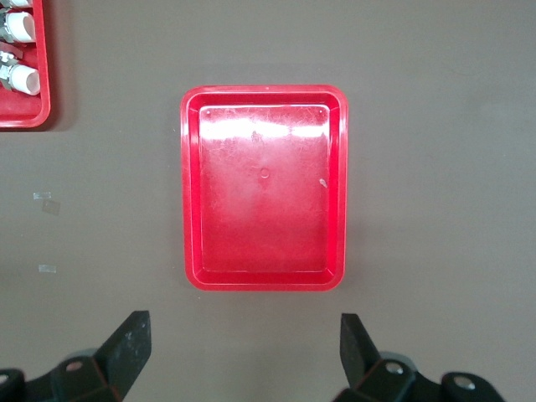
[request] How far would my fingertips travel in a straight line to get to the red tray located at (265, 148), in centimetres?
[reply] approx 40.7 centimetres
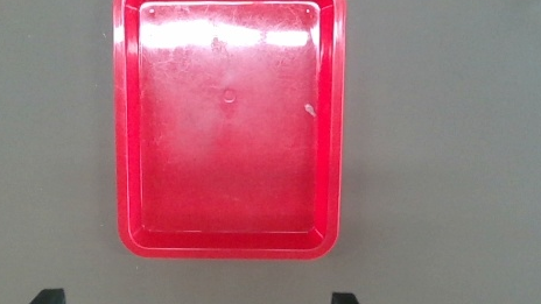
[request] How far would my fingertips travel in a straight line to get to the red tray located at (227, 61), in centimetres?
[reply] approx 41.1 centimetres
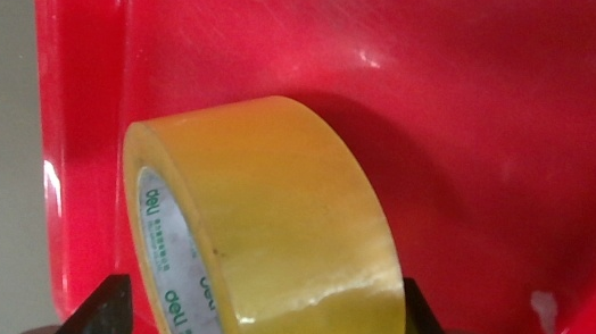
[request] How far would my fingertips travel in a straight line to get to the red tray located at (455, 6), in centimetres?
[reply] approx 11.9 centimetres
